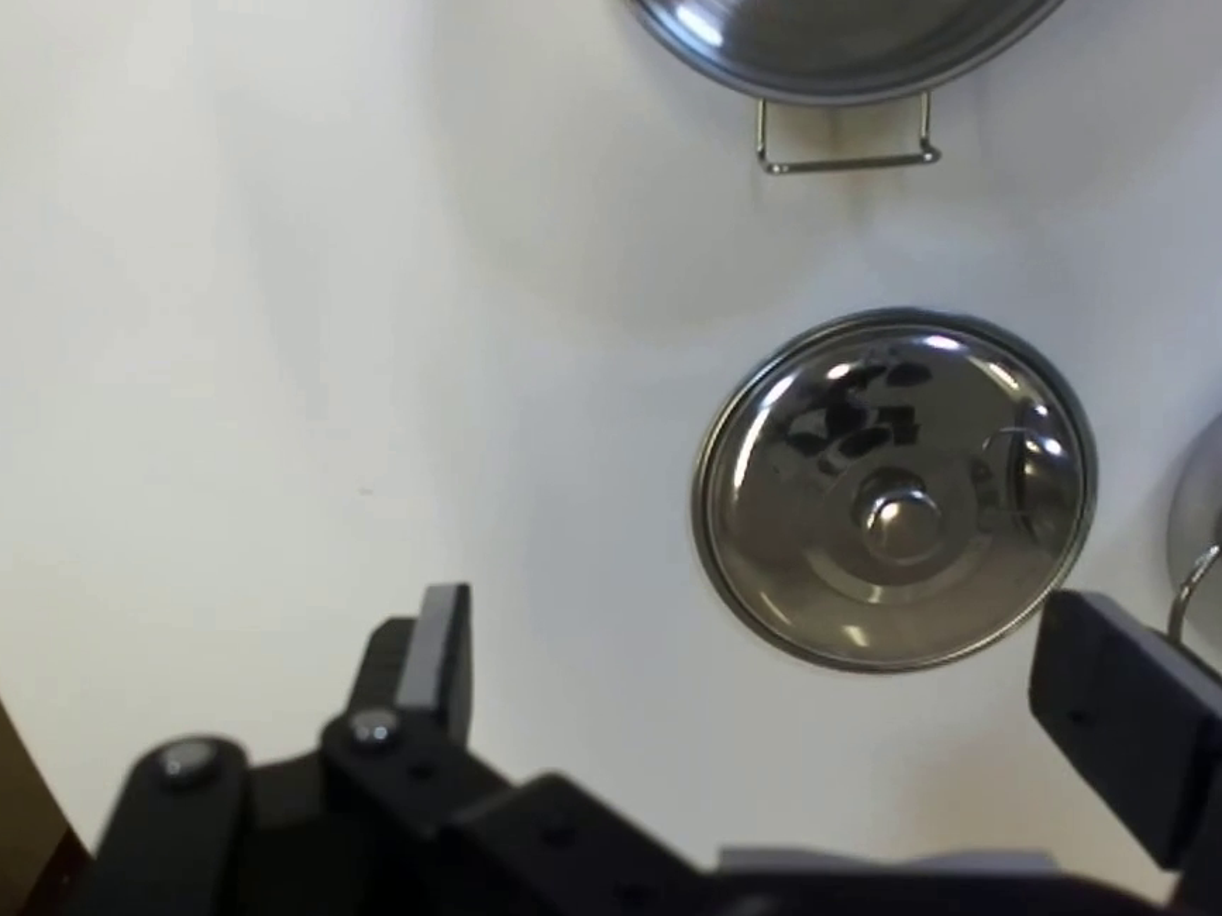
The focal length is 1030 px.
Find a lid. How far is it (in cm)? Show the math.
Location: (895, 460)
Edge pixels: (756, 629), (1033, 352)
Size in pixels = √((1033 − 756)² + (629 − 352)²) = 392 px
Real size ≈ 9.3 cm
Distance from the camera = focal length × real size / size in pixels = 1030 × 9.3 / 392 = 24.4 cm
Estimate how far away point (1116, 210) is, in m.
0.227
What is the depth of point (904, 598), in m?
0.254
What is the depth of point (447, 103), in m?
0.237
